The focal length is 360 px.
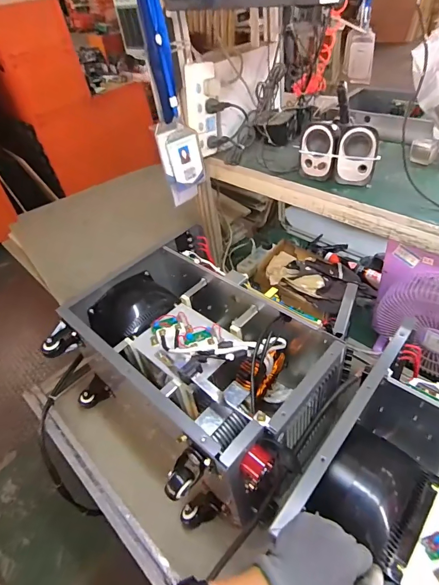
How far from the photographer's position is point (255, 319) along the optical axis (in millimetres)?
940

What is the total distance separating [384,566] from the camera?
1.551 ft

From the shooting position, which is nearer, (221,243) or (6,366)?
(221,243)

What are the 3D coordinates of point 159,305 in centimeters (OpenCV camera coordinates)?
(-14.3, 2.9, 87.5)

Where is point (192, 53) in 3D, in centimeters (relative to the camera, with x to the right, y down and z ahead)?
(-6.0, -55.0, 82.1)

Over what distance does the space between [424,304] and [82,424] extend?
2.687ft

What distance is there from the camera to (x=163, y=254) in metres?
0.997

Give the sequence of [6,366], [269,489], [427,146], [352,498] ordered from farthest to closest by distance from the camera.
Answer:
1. [6,366]
2. [427,146]
3. [269,489]
4. [352,498]

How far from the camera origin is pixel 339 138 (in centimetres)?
74.2

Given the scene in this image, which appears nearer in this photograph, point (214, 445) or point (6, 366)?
point (214, 445)

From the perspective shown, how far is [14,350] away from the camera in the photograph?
2.200 meters

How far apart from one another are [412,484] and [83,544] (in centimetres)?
132.1

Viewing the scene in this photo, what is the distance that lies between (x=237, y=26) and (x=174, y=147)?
0.460m

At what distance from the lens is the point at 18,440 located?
170.5 centimetres

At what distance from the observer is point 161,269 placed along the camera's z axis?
3.232ft

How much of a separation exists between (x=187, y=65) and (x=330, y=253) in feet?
2.210

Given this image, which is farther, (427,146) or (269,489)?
(427,146)

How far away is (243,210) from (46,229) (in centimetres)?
73.5

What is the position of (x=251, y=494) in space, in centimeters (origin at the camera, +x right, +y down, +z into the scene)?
(5.4, 34.3, 62.8)

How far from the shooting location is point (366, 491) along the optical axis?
0.504 meters

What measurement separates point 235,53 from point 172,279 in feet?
1.985

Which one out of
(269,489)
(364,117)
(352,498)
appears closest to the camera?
(352,498)

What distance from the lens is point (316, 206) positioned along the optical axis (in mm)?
807
